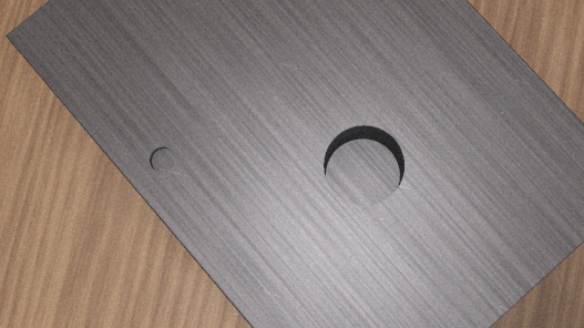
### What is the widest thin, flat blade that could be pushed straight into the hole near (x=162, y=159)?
0.9 cm

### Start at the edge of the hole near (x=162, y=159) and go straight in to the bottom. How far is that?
0.3 cm

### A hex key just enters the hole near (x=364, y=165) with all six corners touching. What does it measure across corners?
3.0 cm

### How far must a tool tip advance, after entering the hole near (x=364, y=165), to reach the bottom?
2.6 cm

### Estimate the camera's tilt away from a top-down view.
10 degrees

